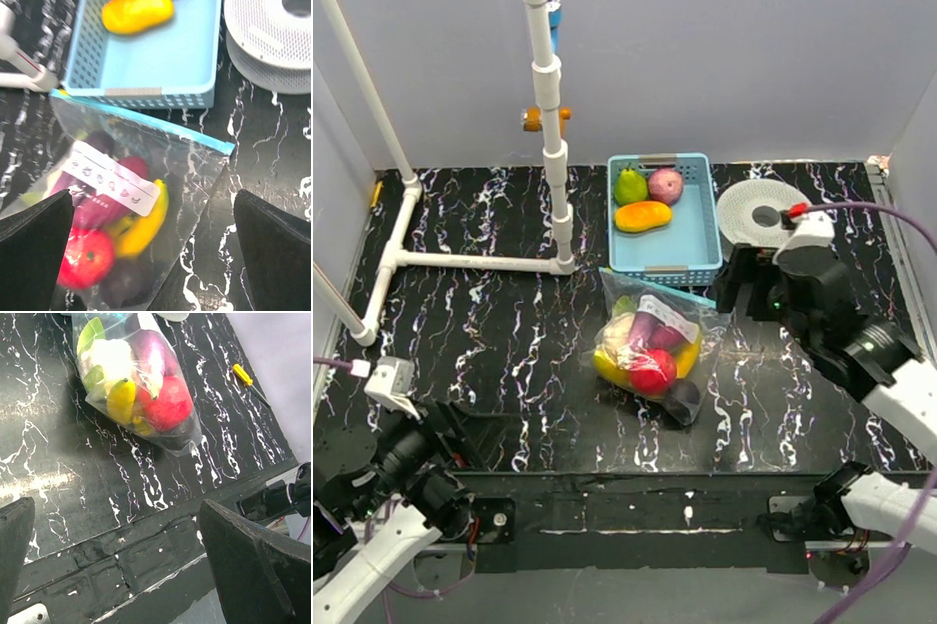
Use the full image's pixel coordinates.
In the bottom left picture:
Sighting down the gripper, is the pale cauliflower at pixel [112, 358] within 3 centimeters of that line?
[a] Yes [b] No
[b]
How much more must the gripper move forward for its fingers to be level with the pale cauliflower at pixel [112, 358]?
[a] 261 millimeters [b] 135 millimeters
[a]
